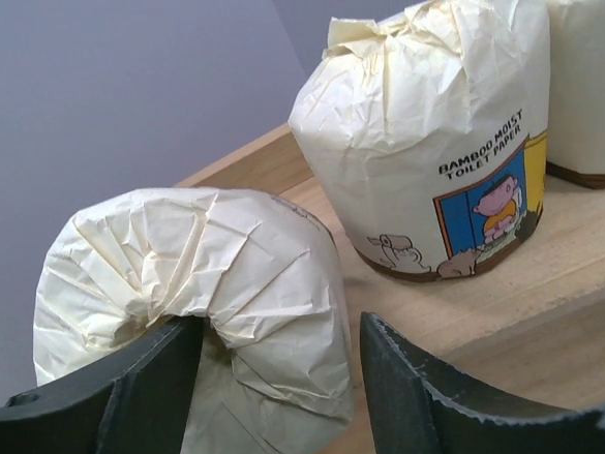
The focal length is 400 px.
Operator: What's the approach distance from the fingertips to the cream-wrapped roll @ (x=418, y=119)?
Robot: 56 millimeters
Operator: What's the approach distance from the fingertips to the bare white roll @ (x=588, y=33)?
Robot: 95 millimeters
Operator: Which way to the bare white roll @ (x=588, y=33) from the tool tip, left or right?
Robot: right
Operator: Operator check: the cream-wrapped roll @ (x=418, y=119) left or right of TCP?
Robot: right
